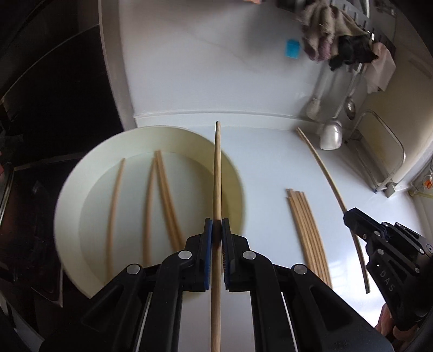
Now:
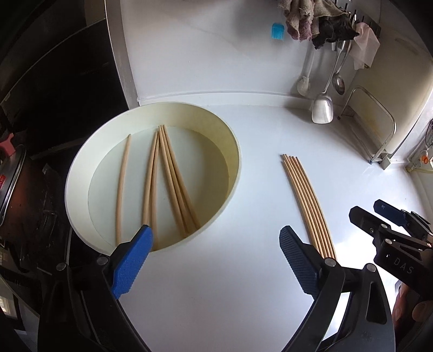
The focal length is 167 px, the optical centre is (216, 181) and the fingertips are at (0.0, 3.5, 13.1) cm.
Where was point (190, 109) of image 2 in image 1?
[190, 136]
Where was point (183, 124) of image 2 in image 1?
[182, 151]
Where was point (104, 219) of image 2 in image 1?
[95, 253]
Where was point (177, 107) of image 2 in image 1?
[177, 132]
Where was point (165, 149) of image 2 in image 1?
[161, 178]
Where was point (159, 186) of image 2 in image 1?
[155, 221]
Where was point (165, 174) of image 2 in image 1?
[161, 207]
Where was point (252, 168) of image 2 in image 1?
[256, 205]
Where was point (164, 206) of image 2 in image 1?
[159, 243]
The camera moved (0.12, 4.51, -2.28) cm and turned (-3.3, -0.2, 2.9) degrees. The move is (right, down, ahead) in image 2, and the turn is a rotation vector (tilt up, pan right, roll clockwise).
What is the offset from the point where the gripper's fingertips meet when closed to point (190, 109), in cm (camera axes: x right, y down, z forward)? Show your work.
Match in image 1: (190, 136)
Lens distortion: too large to triangulate
Depth by eye ≈ 29.1 cm
Right of the camera ≈ -5.0 cm
Down from the camera ≈ -13.5 cm
From the fingertips = (right, down, depth) − fingertips = (-5.0, -13.5, 29.1) − (0.0, 3.5, 13.1) = (-5.0, -17.0, 16.0) cm
Between the fingers? no
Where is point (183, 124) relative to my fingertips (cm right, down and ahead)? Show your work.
Match in image 1: (182, 151)
Lens distortion: too large to triangulate
Depth by eye ≈ 32.1 cm
Right of the camera ≈ -6.8 cm
Down from the camera ≈ -11.5 cm
From the fingertips = (right, down, depth) − fingertips = (-6.8, -11.5, 32.1) − (0.0, 3.5, 13.1) = (-6.8, -15.0, 19.0) cm
Between the fingers? no
